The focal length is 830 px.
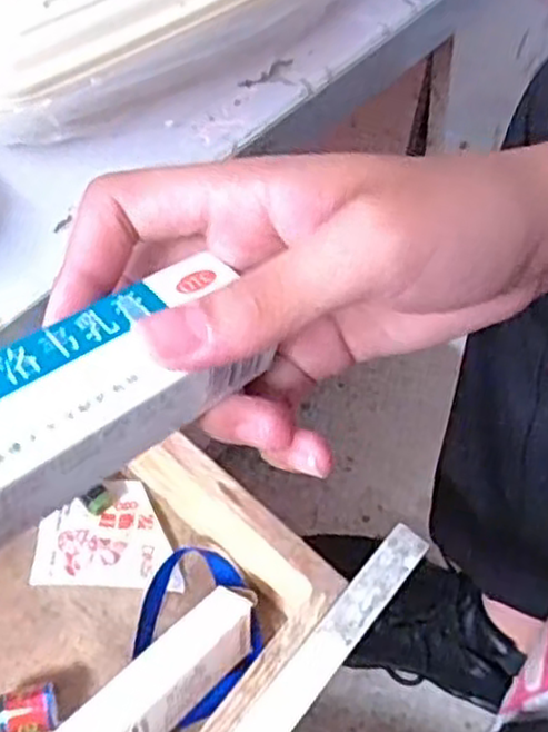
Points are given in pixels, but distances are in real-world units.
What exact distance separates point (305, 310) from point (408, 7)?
29.5 cm

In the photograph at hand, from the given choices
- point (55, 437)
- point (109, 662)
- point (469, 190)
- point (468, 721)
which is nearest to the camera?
point (55, 437)

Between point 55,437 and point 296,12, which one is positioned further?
point 296,12

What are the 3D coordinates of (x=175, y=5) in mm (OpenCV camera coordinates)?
(-45, -165, 367)

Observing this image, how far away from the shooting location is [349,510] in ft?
2.413

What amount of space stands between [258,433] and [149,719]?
200mm

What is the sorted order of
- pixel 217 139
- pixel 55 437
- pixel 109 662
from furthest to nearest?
1. pixel 109 662
2. pixel 217 139
3. pixel 55 437

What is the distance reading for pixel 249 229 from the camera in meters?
0.221

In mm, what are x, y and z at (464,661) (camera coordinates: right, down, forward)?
(129, 200, 586)

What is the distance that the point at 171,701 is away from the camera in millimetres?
372

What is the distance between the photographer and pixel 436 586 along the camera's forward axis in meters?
0.594

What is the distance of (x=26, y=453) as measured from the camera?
18.7cm

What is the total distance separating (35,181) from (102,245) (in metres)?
0.152

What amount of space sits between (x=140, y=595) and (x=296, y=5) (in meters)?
0.306

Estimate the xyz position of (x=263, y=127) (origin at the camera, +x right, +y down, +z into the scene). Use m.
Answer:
(-0.005, -0.113, 0.384)

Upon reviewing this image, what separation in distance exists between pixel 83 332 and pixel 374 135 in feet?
1.666

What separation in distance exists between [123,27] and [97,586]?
27.4 cm

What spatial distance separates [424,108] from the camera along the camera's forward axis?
0.552 m

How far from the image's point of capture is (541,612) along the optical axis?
53.8cm

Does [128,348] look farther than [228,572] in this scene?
No

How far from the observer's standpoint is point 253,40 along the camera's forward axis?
0.388m

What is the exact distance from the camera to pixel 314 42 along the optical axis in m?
0.406
